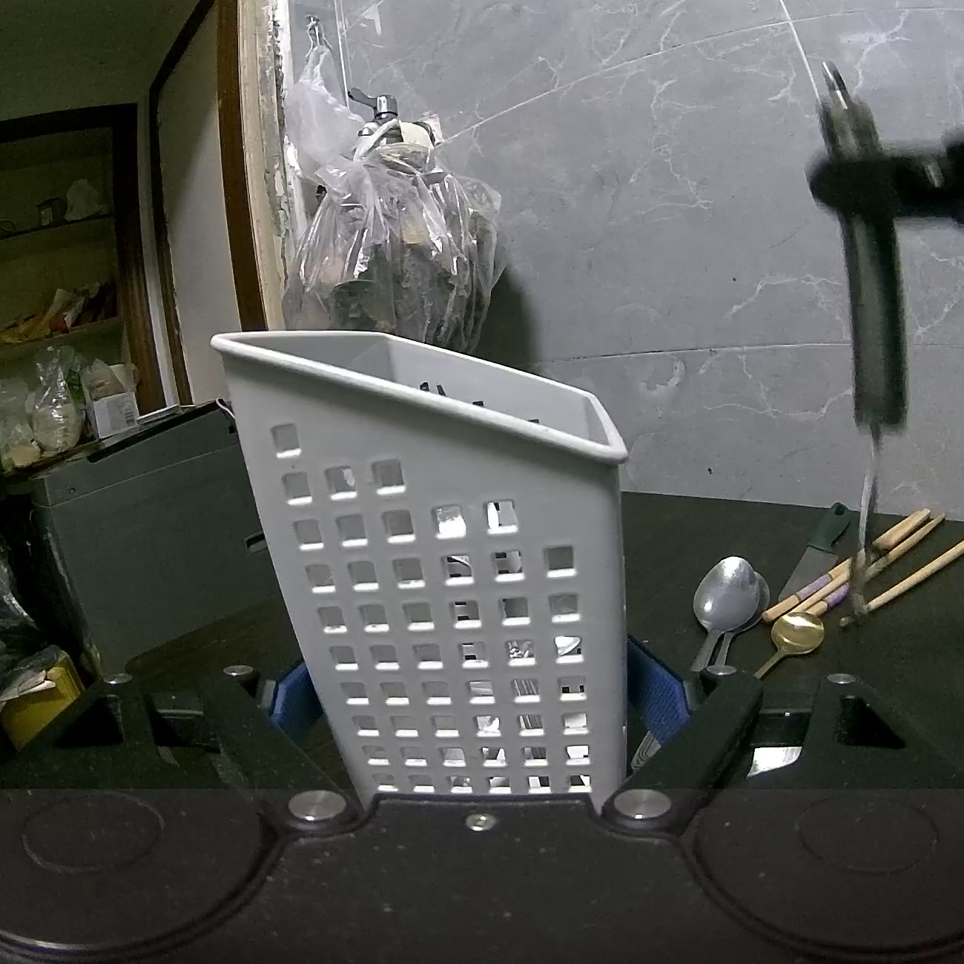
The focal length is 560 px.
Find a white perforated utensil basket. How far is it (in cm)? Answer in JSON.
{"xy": [439, 497], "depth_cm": 9.7}
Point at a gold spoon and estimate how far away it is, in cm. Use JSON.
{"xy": [798, 634], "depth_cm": 24.0}
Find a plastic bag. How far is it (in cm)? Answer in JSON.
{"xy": [398, 245], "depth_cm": 42.9}
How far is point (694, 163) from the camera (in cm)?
39.8
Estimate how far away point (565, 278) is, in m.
0.534
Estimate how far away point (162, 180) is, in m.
1.324
